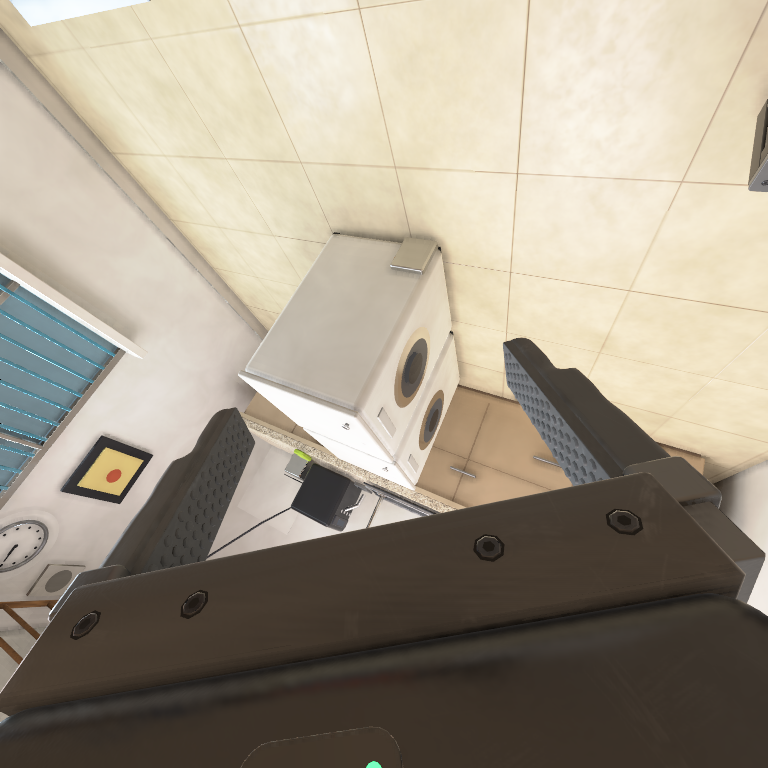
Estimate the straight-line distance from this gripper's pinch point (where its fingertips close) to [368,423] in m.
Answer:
1.33

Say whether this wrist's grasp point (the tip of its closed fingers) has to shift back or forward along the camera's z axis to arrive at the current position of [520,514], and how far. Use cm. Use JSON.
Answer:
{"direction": "back", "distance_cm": 9.2}

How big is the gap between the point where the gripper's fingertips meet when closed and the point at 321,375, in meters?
1.34

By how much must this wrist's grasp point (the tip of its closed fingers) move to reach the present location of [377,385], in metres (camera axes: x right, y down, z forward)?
(-0.020, 0.001, 1.279)

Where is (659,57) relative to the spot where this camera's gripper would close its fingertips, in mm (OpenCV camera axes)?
(630, -745, 688)

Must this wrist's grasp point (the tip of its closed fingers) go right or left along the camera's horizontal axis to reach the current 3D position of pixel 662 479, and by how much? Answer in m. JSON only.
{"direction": "right", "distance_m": 0.061}

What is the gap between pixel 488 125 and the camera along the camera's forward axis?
112.4 centimetres

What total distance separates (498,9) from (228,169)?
138.8 cm

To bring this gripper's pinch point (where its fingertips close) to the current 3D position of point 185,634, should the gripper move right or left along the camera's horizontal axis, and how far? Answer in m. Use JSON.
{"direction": "left", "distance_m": 0.026}

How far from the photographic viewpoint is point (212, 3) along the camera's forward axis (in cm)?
116.1

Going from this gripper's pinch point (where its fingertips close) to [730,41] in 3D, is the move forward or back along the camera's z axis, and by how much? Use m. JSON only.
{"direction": "forward", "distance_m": 0.623}

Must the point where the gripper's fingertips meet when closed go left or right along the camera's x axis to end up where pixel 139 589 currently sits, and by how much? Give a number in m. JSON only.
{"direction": "left", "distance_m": 0.040}

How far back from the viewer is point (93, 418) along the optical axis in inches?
96.57

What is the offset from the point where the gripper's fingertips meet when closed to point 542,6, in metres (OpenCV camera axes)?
(0.369, -0.870, 0.698)

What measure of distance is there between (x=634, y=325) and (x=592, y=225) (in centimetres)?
54.5

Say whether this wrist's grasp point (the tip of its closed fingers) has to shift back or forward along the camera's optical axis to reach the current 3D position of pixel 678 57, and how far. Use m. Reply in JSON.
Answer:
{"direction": "forward", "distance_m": 0.675}

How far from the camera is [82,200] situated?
6.831 feet

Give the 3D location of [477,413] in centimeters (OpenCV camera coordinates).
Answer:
(66.8, 21.1, 265.5)

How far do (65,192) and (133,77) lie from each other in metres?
0.84

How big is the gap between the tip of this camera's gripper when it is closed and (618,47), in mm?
1184
